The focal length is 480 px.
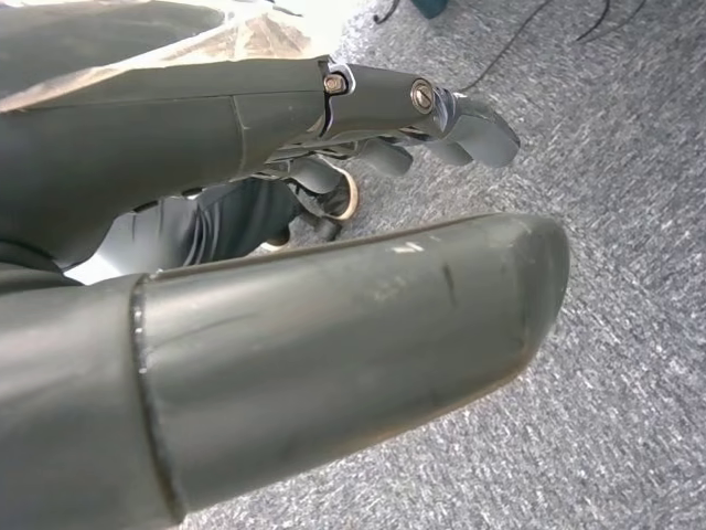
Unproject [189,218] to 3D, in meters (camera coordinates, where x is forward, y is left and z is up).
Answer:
(0.830, 0.276, 0.079)

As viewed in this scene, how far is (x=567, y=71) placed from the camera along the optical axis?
0.780 meters

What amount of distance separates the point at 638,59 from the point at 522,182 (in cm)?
24.6

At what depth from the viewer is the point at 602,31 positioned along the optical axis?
756 millimetres

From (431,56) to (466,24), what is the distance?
0.314 ft

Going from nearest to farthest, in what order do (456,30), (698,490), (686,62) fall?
(698,490)
(686,62)
(456,30)

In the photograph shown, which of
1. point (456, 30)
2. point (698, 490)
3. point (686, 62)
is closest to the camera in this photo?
point (698, 490)

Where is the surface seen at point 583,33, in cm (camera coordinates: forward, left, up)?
(78.2, -39.0, 39.2)

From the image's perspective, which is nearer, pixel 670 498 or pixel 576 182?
pixel 670 498

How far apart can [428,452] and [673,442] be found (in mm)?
331

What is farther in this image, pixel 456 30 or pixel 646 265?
pixel 456 30

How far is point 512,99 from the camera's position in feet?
2.776

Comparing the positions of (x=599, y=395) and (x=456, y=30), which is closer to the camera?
(x=599, y=395)

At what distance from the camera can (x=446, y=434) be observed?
2.310 ft

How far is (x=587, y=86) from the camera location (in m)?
0.741

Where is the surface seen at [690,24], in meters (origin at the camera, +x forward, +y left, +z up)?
(0.654, -0.486, 0.347)

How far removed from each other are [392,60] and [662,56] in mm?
634

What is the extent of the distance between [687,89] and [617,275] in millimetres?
278

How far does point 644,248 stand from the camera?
1.952ft

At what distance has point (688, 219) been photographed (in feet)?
1.865

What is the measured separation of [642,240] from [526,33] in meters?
0.489

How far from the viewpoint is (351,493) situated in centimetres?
77.6

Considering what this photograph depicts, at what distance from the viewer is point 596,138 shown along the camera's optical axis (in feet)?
2.294
